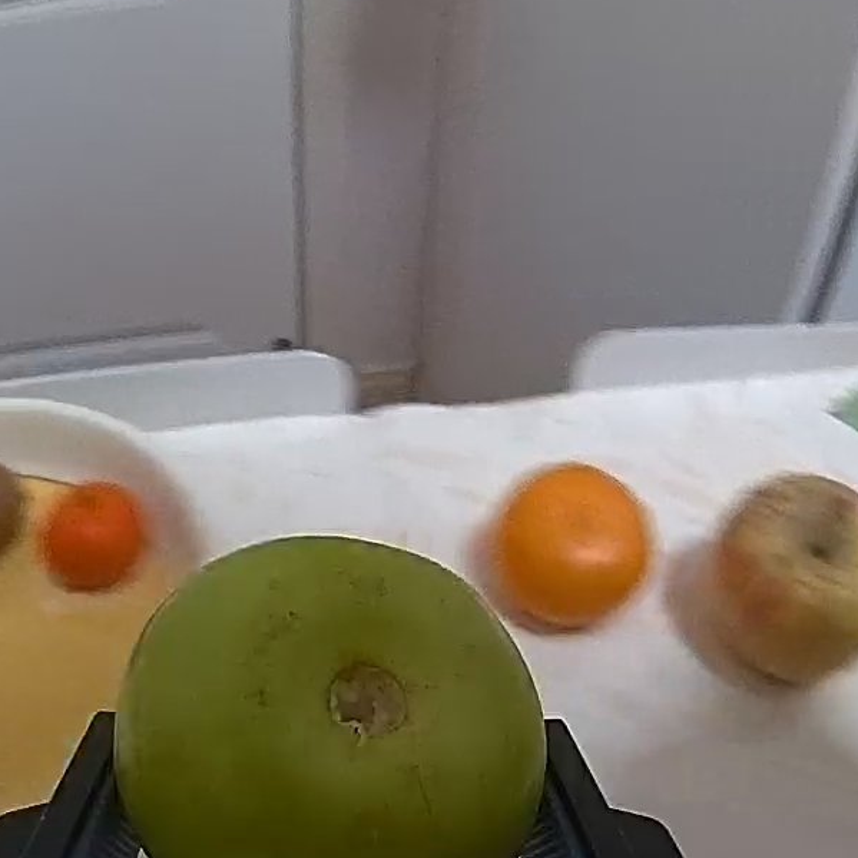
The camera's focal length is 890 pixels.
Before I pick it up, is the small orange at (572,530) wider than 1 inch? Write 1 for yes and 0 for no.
1
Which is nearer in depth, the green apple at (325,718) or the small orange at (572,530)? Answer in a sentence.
The green apple sits closer.
